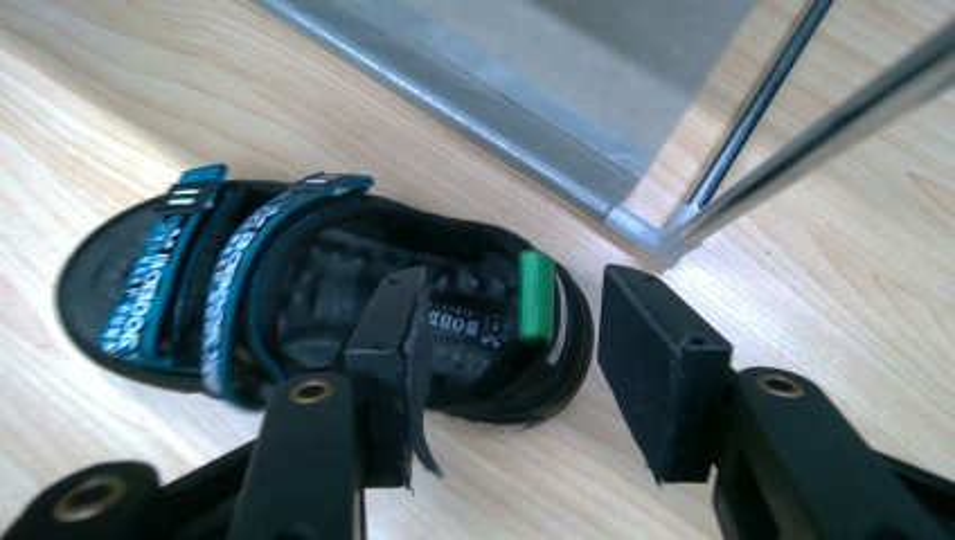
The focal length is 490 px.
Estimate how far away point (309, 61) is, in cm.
23.5
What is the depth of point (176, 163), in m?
0.220
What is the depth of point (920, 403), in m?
0.202
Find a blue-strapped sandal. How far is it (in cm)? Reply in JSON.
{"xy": [217, 286], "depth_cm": 12.2}
